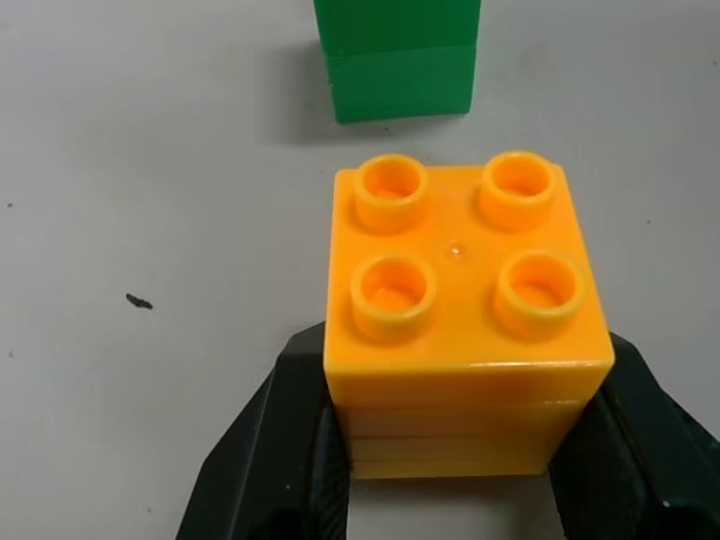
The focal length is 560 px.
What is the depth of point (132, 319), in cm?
11.0
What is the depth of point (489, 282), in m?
0.070
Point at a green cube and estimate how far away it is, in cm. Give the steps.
Location: (395, 31)
Edge pixels: (321, 42), (476, 42)
Size in the image = 476 − 321 = 155 px
Actual size ≈ 3.1 cm
Distance = focal length × actual size / size in the image = 560 × 3.1 / 155 = 11.2 cm
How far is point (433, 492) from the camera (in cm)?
8.6
